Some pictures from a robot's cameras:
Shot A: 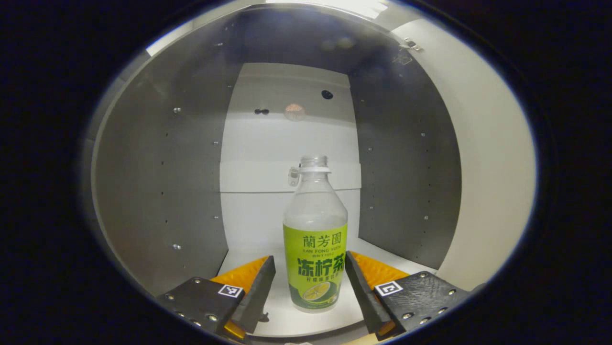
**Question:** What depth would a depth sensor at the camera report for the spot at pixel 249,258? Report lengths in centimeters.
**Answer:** 27.6cm.

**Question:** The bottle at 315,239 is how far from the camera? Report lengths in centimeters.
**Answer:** 10.7cm.

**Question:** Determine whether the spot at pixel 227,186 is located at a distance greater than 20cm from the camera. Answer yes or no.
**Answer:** Yes.

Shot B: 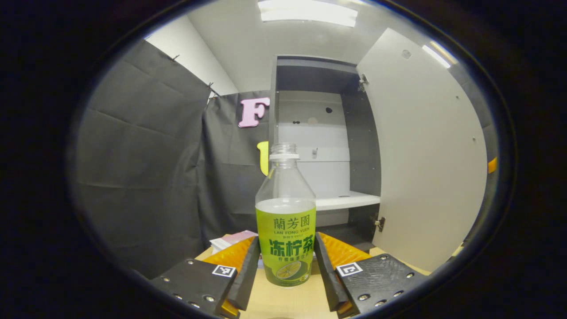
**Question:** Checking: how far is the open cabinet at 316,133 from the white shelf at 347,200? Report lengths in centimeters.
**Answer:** 41.9cm.

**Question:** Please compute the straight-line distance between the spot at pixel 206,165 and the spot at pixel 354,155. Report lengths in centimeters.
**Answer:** 104.9cm.

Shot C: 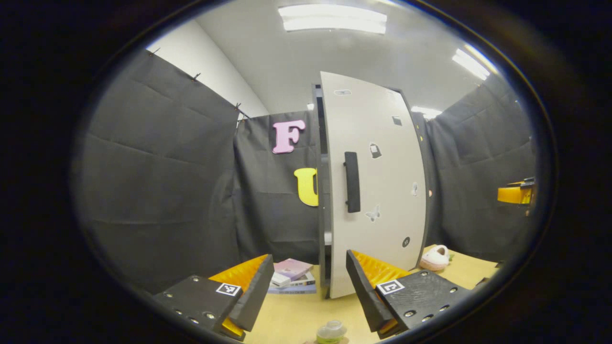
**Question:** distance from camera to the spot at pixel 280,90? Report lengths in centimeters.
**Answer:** 266.2cm.

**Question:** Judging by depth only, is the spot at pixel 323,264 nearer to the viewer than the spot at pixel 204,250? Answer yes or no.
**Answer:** Yes.

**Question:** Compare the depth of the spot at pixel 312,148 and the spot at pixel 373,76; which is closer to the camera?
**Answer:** The spot at pixel 312,148.

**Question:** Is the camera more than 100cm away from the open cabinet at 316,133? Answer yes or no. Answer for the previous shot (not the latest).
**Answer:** No.

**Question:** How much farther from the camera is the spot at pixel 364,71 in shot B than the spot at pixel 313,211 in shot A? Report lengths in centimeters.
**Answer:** 28.1cm.

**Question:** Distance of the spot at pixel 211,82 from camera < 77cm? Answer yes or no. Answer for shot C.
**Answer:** No.

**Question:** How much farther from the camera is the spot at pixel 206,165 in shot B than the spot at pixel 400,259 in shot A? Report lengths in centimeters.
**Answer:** 80.9cm.

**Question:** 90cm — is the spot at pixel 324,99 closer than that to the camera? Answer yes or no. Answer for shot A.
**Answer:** Yes.

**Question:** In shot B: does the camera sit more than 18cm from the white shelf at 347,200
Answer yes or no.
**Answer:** Yes.

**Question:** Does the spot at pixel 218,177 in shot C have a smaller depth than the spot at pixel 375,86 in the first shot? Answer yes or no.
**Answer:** No.

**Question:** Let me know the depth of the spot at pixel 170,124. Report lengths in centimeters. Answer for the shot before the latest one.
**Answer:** 75.5cm.

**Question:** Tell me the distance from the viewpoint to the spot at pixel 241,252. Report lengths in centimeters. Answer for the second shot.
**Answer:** 9.7cm.

